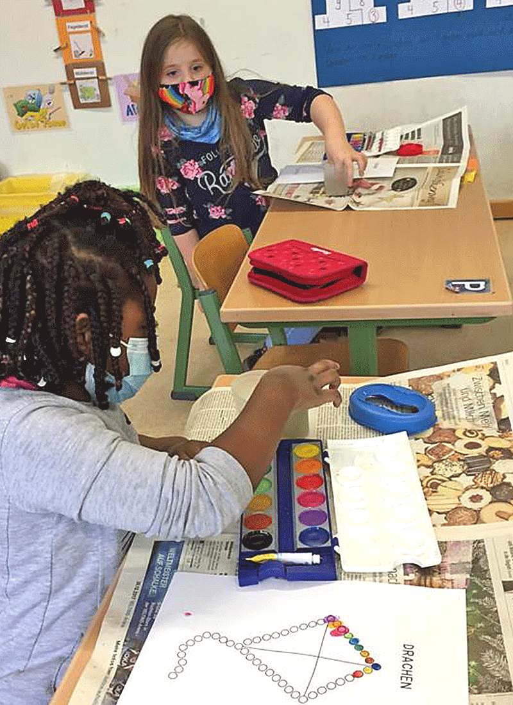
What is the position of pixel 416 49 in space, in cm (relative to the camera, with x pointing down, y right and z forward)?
(-122, 64, 311)

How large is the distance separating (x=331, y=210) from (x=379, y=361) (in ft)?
1.21

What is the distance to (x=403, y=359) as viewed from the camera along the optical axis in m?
1.69

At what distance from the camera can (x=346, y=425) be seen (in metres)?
1.00

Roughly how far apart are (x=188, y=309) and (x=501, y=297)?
45.1 inches

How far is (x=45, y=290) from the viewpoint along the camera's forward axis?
74cm

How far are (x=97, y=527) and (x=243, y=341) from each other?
1.69m

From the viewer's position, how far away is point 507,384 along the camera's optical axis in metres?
1.03

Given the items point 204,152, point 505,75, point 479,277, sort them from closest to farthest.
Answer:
point 479,277 < point 204,152 < point 505,75

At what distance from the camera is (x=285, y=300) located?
1.37 meters

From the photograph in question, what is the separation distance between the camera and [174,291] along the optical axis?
3074 millimetres

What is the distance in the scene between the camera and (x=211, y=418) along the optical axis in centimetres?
106

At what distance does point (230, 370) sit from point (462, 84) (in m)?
2.02

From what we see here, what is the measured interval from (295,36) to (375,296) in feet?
7.13

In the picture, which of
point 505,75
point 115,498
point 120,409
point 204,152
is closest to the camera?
point 115,498

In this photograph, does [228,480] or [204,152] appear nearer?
[228,480]

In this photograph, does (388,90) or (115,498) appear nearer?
(115,498)

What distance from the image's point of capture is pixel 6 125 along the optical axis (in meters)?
3.52

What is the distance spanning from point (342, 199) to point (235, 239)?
0.90ft

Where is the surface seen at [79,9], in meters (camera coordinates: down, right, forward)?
(-1.43, -0.74, 3.23)

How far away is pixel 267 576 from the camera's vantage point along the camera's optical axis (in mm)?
748

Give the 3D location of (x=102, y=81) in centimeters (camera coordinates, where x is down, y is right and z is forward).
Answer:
(-117, -67, 334)

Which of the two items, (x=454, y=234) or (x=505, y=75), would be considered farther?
(x=505, y=75)
